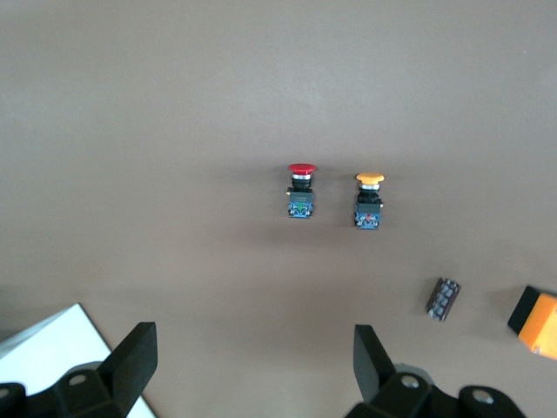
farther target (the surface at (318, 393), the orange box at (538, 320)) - The surface at (318, 393).
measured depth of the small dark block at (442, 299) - 521 mm.
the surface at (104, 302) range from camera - 609 mm.
